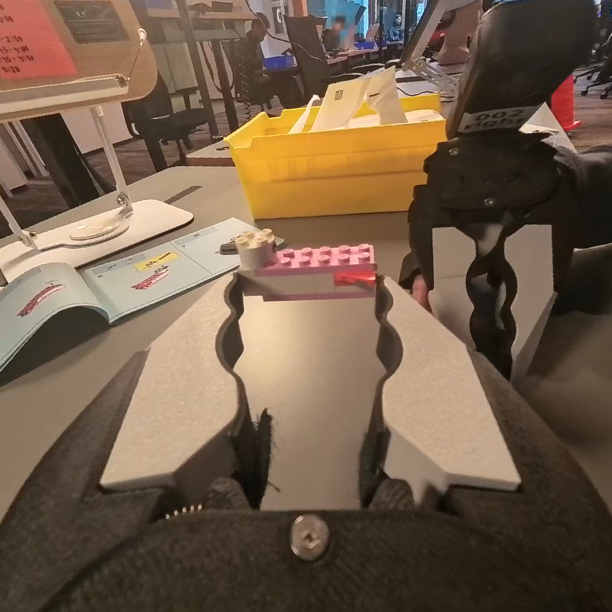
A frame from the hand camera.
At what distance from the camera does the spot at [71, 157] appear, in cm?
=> around 255.1 cm
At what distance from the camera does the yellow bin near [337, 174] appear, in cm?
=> around 39.5 cm
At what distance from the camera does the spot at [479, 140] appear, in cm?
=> around 20.9 cm
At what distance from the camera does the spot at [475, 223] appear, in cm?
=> around 21.2 cm
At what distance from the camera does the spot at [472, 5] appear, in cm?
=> around 161.9 cm
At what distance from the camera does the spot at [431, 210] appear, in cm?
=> around 21.1 cm
